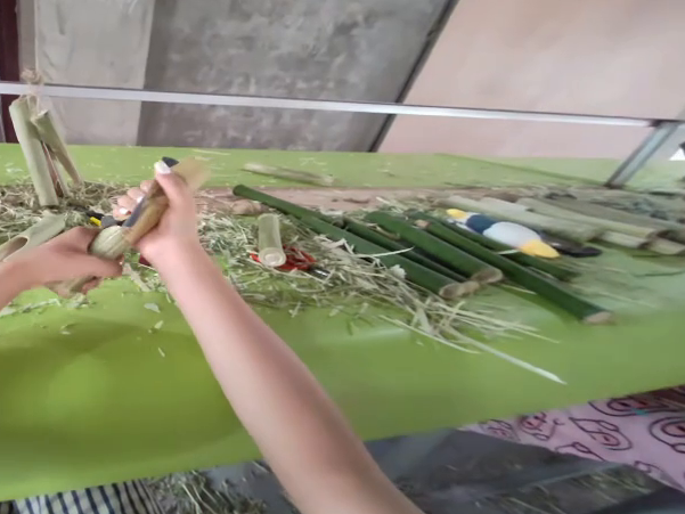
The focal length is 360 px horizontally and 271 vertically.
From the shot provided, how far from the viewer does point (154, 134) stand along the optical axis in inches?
83.74

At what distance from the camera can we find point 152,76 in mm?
1899

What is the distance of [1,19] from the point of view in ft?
3.536

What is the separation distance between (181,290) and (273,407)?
5.02 inches

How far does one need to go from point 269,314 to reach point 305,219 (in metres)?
0.377

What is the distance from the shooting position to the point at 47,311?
292 millimetres

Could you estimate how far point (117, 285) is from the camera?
37.8 cm

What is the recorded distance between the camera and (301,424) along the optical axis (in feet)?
1.003

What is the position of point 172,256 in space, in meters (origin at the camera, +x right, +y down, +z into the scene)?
(-0.128, 0.004, 0.314)

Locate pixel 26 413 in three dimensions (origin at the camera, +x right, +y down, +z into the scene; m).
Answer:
(-0.208, 0.167, 0.221)

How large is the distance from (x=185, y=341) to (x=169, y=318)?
0.036 m

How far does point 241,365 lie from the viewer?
309 mm

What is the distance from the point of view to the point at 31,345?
246 millimetres

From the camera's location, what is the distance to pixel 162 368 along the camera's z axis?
0.991ft

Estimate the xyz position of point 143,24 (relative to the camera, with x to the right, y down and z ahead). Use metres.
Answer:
(-0.696, -1.347, 1.326)

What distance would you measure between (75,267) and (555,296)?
24.21 inches
